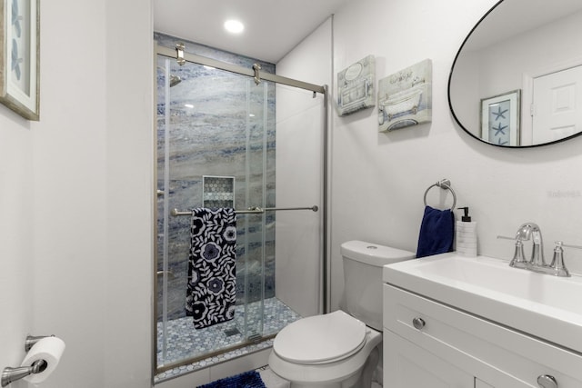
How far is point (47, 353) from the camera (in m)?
0.609
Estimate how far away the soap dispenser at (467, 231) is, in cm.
113.9
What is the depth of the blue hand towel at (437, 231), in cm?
123.7
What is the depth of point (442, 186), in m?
1.263
